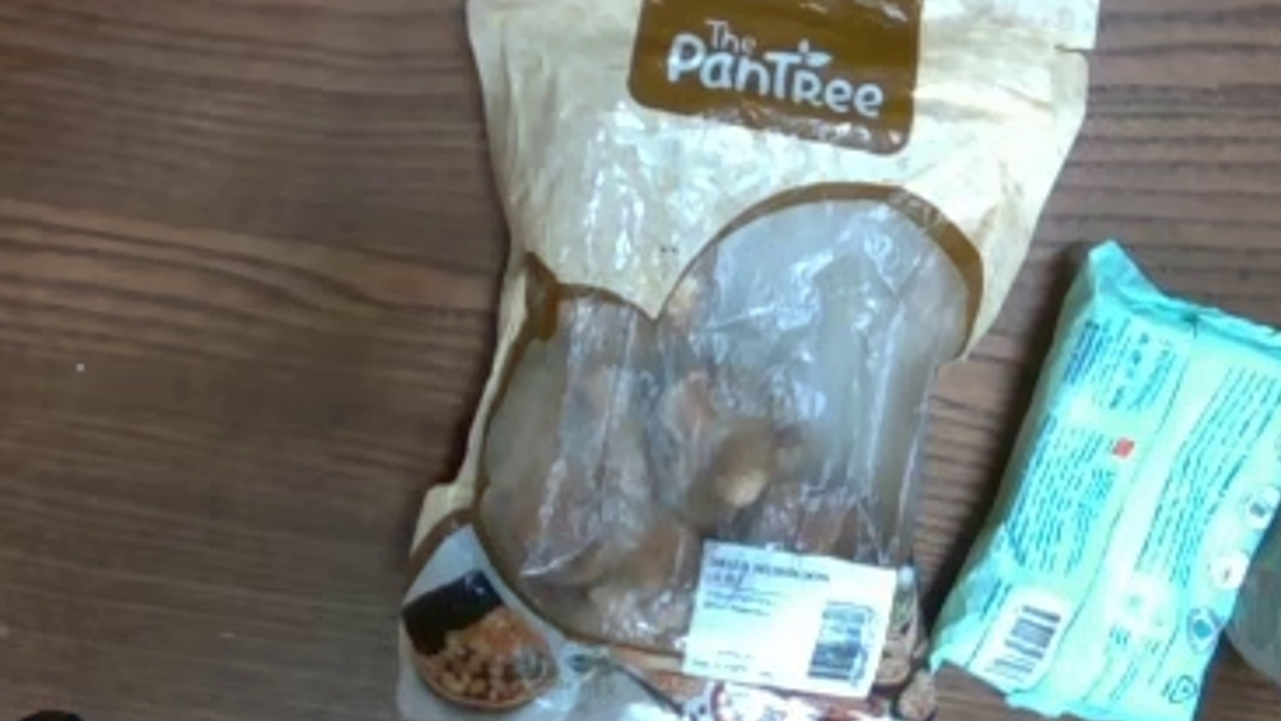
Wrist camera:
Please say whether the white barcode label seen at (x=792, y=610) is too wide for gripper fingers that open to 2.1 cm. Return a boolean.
True
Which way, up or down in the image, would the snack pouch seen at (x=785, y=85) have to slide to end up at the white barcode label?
Down.
